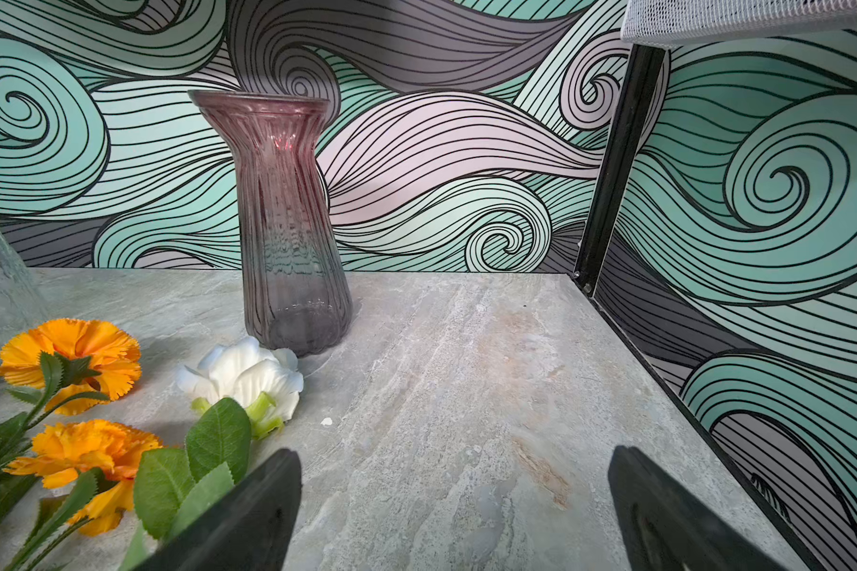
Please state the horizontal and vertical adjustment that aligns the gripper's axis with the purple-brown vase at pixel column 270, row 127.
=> 13.4 centimeters left, then 7.8 centimeters up
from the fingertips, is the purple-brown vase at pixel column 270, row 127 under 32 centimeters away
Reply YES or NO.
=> YES
